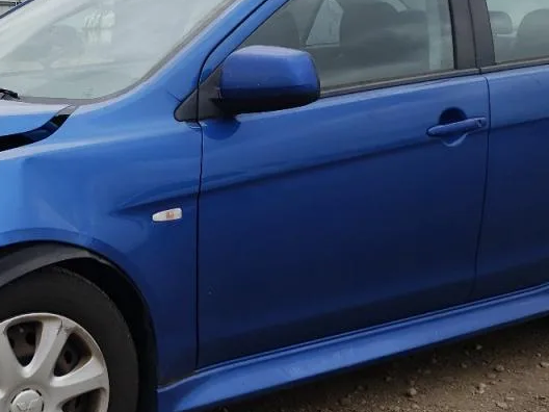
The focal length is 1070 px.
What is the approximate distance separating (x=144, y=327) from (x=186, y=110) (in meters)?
0.62

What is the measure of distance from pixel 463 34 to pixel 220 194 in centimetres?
122

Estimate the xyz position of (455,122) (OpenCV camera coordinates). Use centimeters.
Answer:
(59, -27, 362)

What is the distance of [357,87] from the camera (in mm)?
3454

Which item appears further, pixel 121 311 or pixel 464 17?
pixel 464 17

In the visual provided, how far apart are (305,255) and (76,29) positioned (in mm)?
1134

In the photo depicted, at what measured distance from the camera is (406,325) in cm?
367

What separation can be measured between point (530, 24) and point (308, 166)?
1.28m

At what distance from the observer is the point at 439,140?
358 centimetres

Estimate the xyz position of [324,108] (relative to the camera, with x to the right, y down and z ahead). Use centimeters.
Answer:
(15, -30, 332)

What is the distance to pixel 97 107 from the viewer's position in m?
2.95

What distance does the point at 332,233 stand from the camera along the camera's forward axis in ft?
10.9

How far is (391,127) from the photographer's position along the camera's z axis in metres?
3.46

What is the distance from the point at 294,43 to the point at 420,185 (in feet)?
2.03

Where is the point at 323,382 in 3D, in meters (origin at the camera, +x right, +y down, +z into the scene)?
(0.18, 0.65, 3.97)

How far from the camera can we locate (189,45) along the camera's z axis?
3.16 m

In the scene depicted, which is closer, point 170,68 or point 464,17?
point 170,68

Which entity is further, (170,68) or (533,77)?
(533,77)

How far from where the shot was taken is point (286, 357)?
334 centimetres

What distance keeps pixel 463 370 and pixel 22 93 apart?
2.00 meters

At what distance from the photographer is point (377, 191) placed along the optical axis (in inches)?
135
